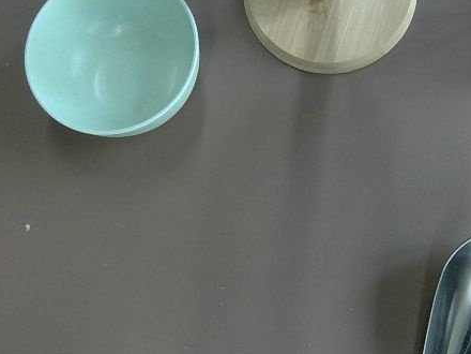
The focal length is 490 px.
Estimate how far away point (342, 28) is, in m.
0.419
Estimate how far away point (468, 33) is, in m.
0.425
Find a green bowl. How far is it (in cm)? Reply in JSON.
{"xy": [112, 43], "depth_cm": 42.3}
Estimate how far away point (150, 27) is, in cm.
41.4
